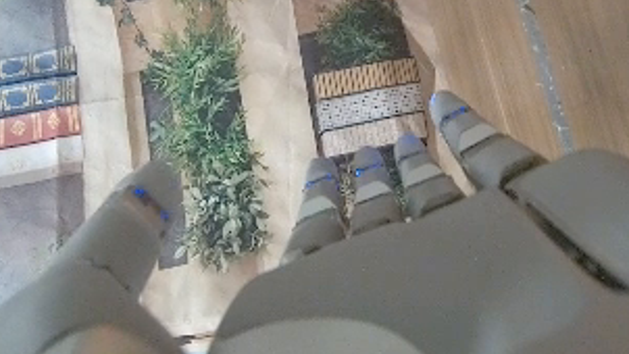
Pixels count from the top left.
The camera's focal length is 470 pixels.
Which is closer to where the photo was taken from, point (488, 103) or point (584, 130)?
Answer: point (584, 130)
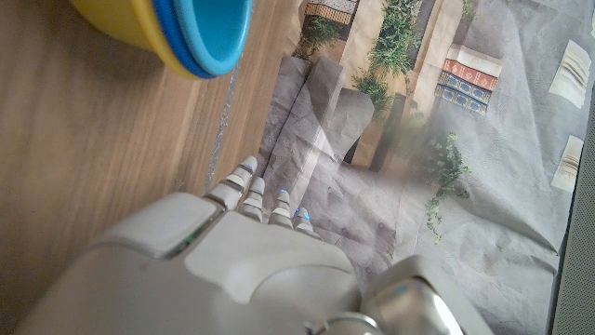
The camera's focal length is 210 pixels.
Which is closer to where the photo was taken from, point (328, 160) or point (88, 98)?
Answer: point (88, 98)
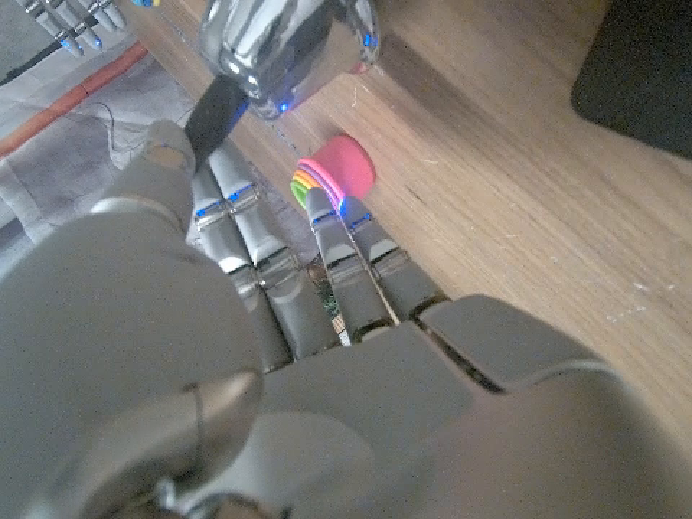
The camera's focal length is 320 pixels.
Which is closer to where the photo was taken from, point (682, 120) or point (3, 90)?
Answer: point (682, 120)
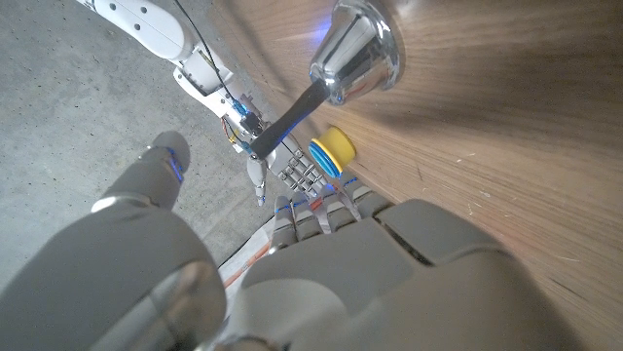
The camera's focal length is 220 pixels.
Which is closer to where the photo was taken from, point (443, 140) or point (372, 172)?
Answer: point (443, 140)
